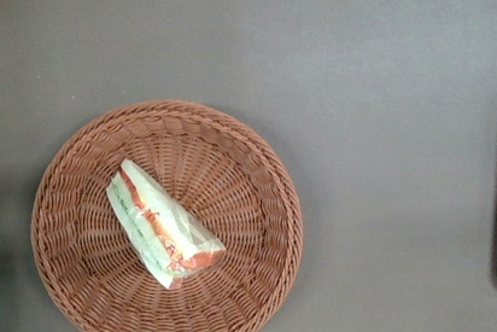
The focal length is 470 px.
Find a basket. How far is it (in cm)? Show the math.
Location: (205, 157)
Edge pixels: (31, 230), (302, 230)
Apparent size = 302 - 31 = 271 px
Real size ≈ 29.0 cm
Depth = focal length · real size / apparent size = 470 · 29.0 / 271 = 50.3 cm
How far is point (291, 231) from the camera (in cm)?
50.3
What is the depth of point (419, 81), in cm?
53.4
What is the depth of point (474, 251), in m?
0.574
